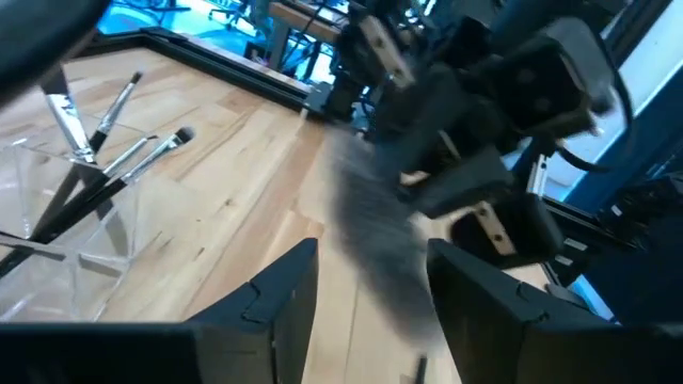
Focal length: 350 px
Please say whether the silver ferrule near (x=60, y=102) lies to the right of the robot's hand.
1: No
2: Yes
1
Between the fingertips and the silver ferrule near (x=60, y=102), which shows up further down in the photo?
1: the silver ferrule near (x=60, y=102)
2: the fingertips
2
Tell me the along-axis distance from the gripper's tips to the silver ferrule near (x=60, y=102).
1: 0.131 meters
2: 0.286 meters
1
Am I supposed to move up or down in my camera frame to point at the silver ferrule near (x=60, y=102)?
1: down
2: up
2
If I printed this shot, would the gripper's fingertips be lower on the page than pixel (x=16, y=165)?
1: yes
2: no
1
